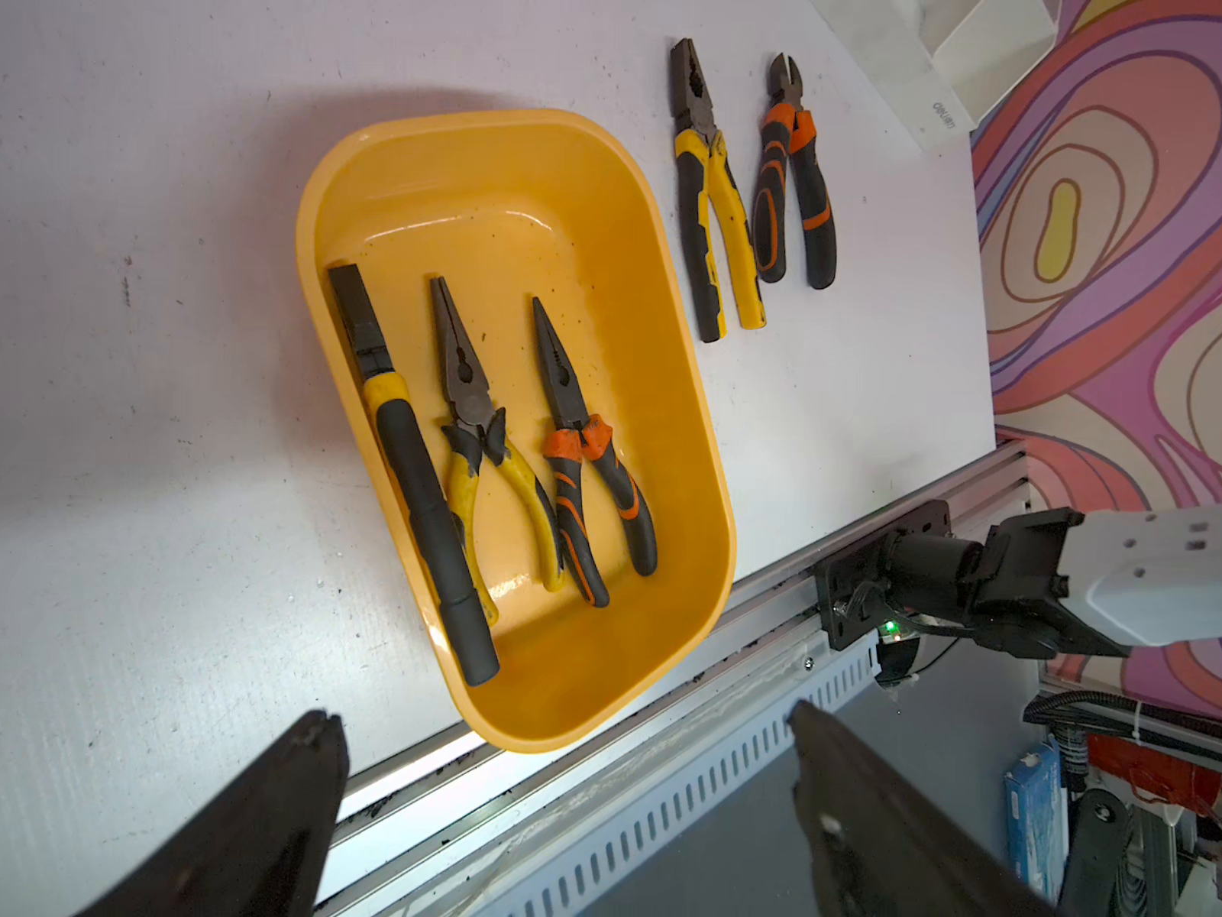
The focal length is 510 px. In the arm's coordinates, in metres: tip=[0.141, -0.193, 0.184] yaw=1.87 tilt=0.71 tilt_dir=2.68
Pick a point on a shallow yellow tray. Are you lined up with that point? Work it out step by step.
Shallow yellow tray: at (506, 202)
Where the gripper would land if lowered vertically: (412, 605)
Offset right in the image ≈ 0.062 m
Offset up in the image ≈ 0.178 m
Image right, in the arm's axes = (cos(yaw), sin(yaw)) = (cos(1.87), sin(1.87)) = (-0.295, 0.956)
Image up, in the arm's axes = (-sin(yaw), cos(yaw)) = (-0.956, -0.295)
Move = offset right * image right + offset up * image up = 0.062 * (-0.295, 0.956) + 0.178 * (-0.956, -0.295) = (-0.188, 0.007) m
Target = tip + move = (0.141, -0.193) + (-0.188, 0.007) = (-0.047, -0.186) m
Distance to move = sqrt((-0.188)^2 + 0.007^2) = 0.188 m
Lined up (within 0.02 m)? 0.188 >= 0.02, so no
